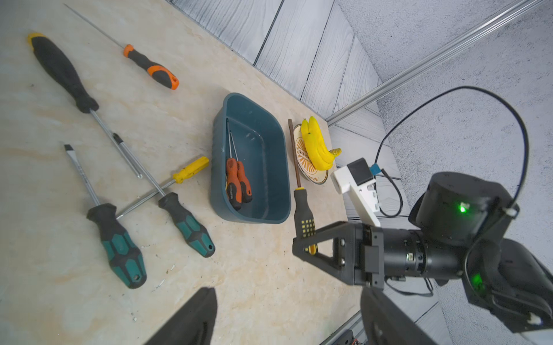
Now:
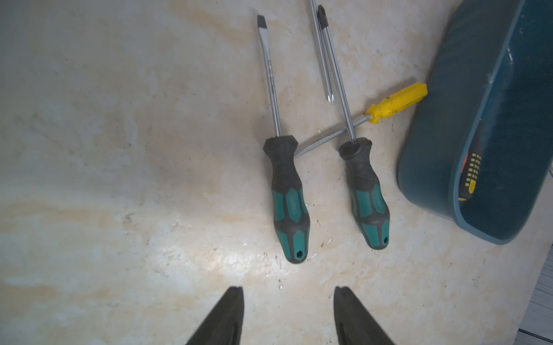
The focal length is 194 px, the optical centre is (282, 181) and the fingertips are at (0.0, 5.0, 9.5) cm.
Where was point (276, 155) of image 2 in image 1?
[97, 217]
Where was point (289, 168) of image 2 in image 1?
[111, 222]
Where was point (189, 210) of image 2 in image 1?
[15, 284]
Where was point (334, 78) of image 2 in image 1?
[137, 165]
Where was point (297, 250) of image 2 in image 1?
[133, 274]
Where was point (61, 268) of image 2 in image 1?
out of view
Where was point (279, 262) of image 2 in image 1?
[128, 298]
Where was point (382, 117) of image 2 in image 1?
[183, 179]
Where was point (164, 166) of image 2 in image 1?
out of view
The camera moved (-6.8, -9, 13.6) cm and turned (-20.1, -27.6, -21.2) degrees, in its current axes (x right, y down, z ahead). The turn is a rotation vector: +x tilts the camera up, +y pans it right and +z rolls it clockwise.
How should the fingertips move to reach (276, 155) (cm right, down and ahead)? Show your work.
Same point in image 1: (97, 217)
Lens distortion: small, but non-square pixels can throw off triangulation
Estimated depth: about 14.4 cm
Right of the camera = (x - centre x) * depth / focal length = (276 - 282) * 14.4 / 194 = -0.4 cm
Down from the camera = (y - centre y) * depth / focal length = (155 - 181) * 14.4 / 194 = -1.9 cm
From the fingertips = (right, down, depth) - fingertips = (-0.4, -1.9, 14.4) - (0.0, 5.0, 9.5) = (-0.4, -6.9, 4.9) cm
Would the fingertips close on that exact spot? no
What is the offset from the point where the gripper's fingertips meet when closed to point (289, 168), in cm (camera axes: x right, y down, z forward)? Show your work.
Same point in image 1: (111, 222)
Lens distortion: small, but non-square pixels can throw off triangulation
Estimated depth: about 14.7 cm
Right of the camera = (x - centre x) * depth / focal length = (289 - 282) * 14.7 / 194 = 0.5 cm
Down from the camera = (y - centre y) * depth / focal length = (168 - 181) * 14.7 / 194 = -1.0 cm
From the fingertips = (right, down, depth) - fingertips = (0.5, -1.0, 14.7) - (0.0, 5.0, 9.5) = (0.5, -6.0, 5.2) cm
Would the fingertips close on that exact spot? no
